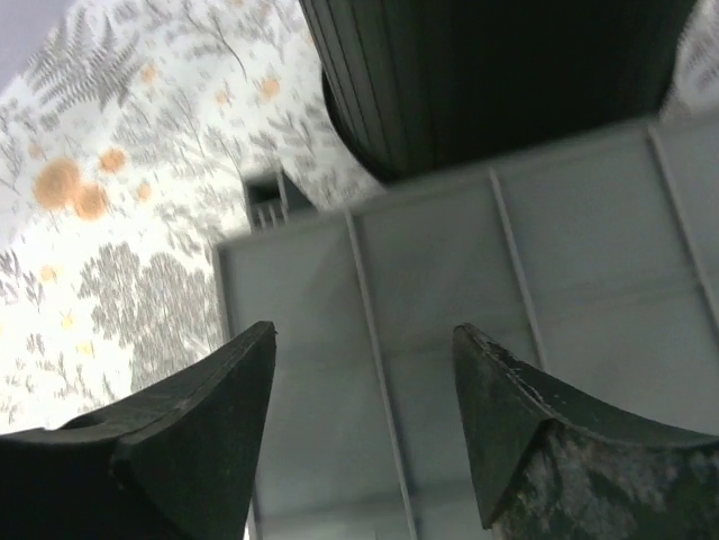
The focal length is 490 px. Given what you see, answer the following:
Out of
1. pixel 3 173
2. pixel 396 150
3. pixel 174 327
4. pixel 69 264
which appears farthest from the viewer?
pixel 3 173

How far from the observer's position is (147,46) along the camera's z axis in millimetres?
423

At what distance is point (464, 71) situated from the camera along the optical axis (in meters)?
0.20

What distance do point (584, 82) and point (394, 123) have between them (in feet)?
0.30

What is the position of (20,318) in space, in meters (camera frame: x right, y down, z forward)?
(-0.276, 0.040, 0.394)

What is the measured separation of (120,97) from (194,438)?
1.374 feet

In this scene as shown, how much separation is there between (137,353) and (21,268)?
0.14 metres

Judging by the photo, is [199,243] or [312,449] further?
[199,243]

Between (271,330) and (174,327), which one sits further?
(174,327)

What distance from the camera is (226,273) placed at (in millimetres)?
176

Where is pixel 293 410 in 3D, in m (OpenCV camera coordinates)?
(-0.022, 0.047, 0.161)

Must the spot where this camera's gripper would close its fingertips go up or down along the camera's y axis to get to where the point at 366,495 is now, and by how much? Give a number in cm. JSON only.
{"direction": "down", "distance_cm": 5.1}

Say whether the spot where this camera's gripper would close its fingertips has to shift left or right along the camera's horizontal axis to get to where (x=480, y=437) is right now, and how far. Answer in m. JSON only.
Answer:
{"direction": "right", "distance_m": 0.027}

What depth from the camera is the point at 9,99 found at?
0.45 m

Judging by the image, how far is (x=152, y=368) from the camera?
358 mm

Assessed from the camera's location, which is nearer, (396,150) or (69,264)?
(396,150)

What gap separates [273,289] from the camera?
171 millimetres

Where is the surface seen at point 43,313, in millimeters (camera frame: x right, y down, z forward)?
(-255, 35, 390)

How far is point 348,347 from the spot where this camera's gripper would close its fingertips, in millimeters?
15

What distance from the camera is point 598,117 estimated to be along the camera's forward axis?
0.24 m

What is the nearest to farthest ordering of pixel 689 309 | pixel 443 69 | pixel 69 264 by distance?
1. pixel 689 309
2. pixel 443 69
3. pixel 69 264

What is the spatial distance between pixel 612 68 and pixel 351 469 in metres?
0.19

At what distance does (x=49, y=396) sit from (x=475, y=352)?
377 mm

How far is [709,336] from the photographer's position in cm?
13.9

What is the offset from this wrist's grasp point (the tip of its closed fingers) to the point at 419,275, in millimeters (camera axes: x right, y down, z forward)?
(19, -18, 13)

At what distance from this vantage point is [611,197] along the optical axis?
0.498 feet

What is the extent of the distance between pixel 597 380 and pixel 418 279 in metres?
0.06
